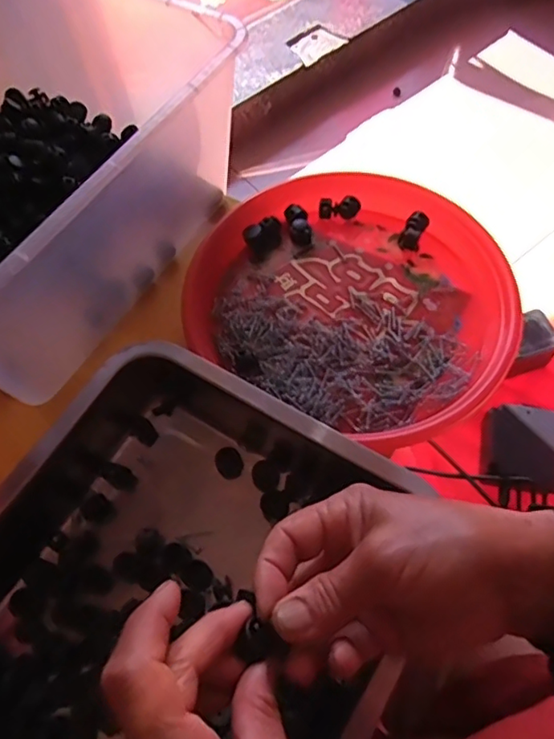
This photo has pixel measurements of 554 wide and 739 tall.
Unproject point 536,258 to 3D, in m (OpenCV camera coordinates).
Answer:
(0.599, -0.256, 1.309)

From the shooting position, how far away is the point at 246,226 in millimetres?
460

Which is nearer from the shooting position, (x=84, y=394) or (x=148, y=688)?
(x=148, y=688)

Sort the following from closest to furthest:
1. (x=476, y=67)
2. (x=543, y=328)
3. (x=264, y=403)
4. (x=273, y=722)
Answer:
(x=273, y=722) → (x=264, y=403) → (x=543, y=328) → (x=476, y=67)

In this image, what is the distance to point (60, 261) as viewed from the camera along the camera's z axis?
16.50 inches

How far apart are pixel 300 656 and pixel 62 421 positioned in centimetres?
22.1

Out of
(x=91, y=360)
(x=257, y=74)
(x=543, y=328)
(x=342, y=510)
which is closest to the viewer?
(x=342, y=510)

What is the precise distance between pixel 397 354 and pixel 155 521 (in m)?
0.203

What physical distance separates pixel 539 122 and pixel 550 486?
1023mm

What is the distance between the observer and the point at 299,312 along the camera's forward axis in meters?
0.432

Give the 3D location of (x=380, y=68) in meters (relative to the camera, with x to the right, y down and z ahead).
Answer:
(0.243, -0.702, 1.325)

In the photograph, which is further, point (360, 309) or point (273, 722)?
point (360, 309)

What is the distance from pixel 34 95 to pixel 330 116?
874 millimetres

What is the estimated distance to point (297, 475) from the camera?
1.227ft

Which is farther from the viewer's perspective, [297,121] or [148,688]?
[297,121]

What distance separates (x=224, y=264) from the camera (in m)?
0.449

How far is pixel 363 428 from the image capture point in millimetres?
381

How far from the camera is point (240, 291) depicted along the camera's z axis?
44.4 centimetres

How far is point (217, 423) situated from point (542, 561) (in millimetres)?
220

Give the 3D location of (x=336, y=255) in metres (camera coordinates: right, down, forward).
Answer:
(0.048, -0.093, 0.460)

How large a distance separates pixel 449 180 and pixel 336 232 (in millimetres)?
1050

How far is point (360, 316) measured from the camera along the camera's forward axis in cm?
42.8

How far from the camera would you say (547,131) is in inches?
49.69
